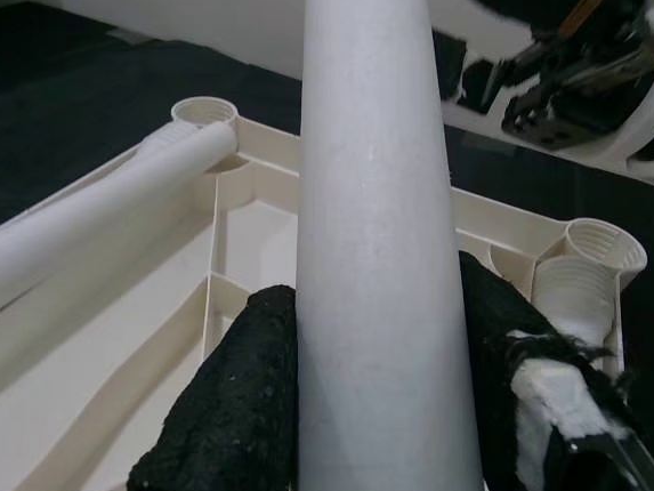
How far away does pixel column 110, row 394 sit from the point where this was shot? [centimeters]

Around 22.3 centimeters.

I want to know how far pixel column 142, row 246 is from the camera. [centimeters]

Around 28.3 centimeters.

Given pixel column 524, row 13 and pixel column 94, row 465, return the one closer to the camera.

Pixel column 524, row 13.

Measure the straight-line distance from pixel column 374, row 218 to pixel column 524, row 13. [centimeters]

Around 12.3 centimeters.

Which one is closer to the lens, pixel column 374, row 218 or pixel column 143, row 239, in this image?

Pixel column 374, row 218.

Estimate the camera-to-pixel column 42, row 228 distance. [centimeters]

Around 23.6 centimeters.

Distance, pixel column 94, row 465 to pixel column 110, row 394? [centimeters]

Around 3.3 centimeters.

